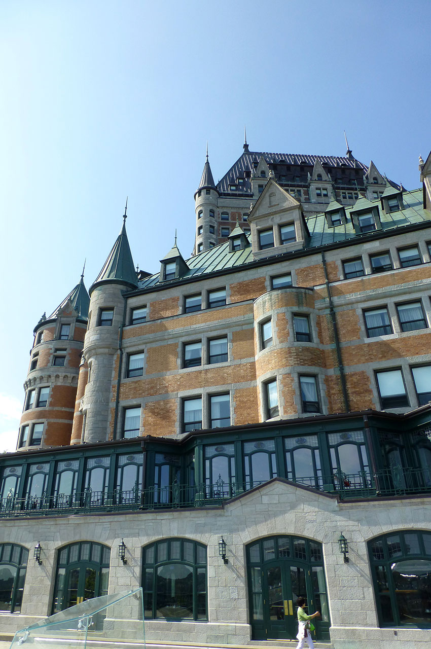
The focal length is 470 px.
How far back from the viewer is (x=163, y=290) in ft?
107

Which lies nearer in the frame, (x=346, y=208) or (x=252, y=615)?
(x=252, y=615)

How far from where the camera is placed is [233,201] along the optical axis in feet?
205

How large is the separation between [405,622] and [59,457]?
1743cm

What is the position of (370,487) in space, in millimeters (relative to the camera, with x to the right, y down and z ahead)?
(6308, 6596, 18953)

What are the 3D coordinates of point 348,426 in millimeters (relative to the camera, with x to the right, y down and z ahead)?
(5768, 4405, 20234)

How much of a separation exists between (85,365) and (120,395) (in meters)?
5.08

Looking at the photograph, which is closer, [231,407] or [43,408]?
[231,407]

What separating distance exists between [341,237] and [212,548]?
2056 cm

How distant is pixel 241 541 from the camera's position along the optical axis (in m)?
18.3

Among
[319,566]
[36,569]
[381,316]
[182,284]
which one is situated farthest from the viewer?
[182,284]

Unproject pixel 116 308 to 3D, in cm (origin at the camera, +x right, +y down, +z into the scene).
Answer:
(-696, -113, 3294)

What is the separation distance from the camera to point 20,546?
22031mm

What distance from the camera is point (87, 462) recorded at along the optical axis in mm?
23938

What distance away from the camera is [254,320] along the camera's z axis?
28047 millimetres

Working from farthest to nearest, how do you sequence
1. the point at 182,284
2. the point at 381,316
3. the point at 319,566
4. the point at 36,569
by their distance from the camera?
the point at 182,284 → the point at 381,316 → the point at 36,569 → the point at 319,566

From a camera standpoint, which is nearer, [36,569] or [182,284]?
[36,569]

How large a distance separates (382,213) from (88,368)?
22.8m

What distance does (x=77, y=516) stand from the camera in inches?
835

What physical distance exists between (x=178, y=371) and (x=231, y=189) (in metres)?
44.1

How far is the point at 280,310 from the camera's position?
26328mm

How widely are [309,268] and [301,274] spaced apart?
57cm

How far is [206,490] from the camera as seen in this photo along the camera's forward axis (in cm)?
2145
